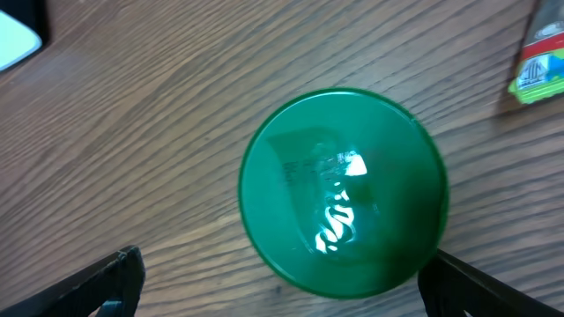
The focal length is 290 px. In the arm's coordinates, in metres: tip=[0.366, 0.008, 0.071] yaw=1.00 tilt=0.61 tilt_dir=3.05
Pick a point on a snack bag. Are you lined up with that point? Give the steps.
Snack bag: pixel (538, 84)
Spot straight below the gripper: (278, 262)
Error right in the image ~ 0.094 m
Error up in the image ~ 0.066 m
Image right, in the arm's axes = (cos(yaw), sin(yaw)) = (cos(1.00), sin(1.00)) = (0.540, 0.841)
Image up, in the arm's axes = (-sin(yaw), cos(yaw)) = (-0.841, 0.540)
Move = error right * image right + error up * image up = 0.094 * (0.540, 0.841) + 0.066 * (-0.841, 0.540) = (-0.005, 0.115) m
New position = tip + move = (0.366, 0.008) + (-0.005, 0.115) = (0.361, 0.123) m
Length of the move = sqrt((-0.005)**2 + 0.115**2) = 0.115 m
Lined up (within 0.02 m)? 0.115 >= 0.02, so no
